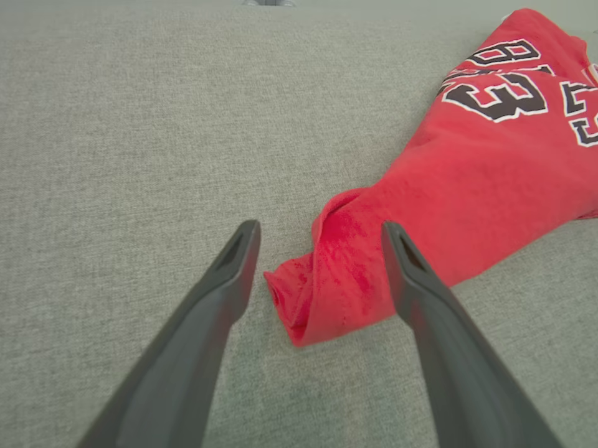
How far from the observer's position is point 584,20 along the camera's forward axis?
0.760m

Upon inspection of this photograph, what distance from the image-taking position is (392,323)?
14.5 cm

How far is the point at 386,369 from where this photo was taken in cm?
13.6

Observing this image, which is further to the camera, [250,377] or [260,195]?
[260,195]

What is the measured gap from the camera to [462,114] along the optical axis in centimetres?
16.9

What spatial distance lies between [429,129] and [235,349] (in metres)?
0.149

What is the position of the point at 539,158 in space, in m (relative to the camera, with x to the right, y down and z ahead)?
(0.130, -0.035, 0.155)

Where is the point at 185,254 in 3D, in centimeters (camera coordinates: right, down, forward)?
(-5.3, 1.4, 14.6)

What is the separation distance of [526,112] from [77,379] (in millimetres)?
272

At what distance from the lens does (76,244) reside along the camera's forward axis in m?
0.142

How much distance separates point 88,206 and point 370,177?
5.97 inches

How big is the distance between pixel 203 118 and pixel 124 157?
51mm

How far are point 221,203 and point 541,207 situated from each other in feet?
0.546

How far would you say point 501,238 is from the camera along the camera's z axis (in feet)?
0.471

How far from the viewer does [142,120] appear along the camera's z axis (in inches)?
7.15

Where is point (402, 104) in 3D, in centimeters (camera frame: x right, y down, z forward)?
(7.8, -9.0, 22.3)

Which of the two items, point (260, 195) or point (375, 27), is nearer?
point (260, 195)

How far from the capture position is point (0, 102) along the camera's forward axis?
0.176 meters

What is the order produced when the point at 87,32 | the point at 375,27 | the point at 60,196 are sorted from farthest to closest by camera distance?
the point at 375,27, the point at 87,32, the point at 60,196

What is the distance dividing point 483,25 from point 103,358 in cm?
47.3

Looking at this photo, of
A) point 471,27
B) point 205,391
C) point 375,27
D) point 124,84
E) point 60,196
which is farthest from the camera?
point 471,27

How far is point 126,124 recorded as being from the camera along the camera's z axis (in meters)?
0.179

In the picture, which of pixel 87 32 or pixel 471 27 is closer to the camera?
pixel 87 32
